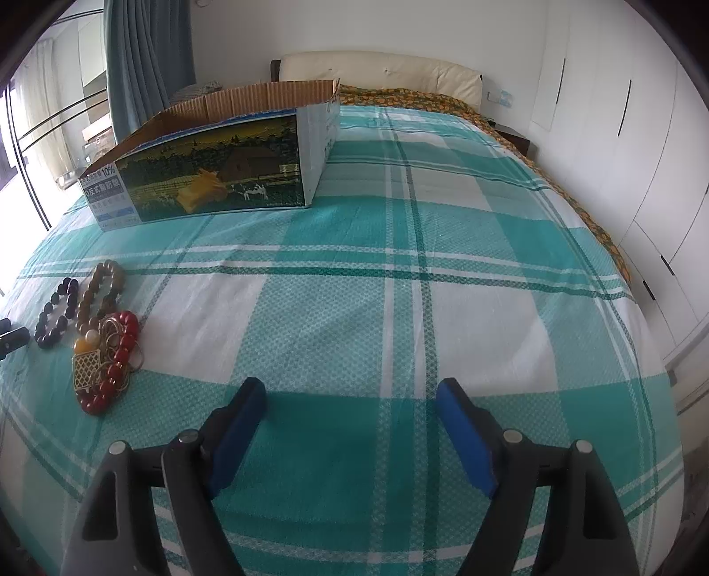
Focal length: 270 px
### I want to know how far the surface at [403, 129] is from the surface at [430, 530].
About 499 mm.

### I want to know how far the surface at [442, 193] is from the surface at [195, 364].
About 248 mm.

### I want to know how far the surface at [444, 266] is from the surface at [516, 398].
About 96 mm.

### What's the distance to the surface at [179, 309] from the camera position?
About 149 mm.

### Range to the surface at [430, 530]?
About 78 mm.

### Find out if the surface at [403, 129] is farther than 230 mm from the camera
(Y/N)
Y.

